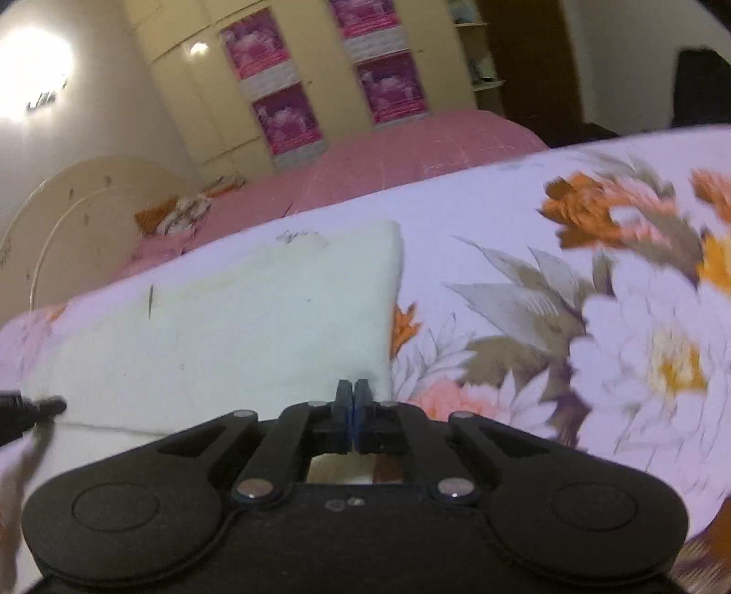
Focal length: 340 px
is the floral sheet seen at 594,320 nearer to camera compared to the surface at 315,138
Yes.
Depth check: which is nearer the camera, the surface at 542,409 or the surface at 471,132?
surface at 542,409
So how far away from us is the surface at 597,102 in this picture, in mm? Digits only.
2105
distance from camera to the surface at 533,401, in mm? Digits only.
133
How far off is the floral sheet seen at 594,320 from the surface at 597,102, in mm? Digits only.
3409
Work out which of the surface at 145,340 and the surface at 249,395 is closer to the camera.
surface at 249,395
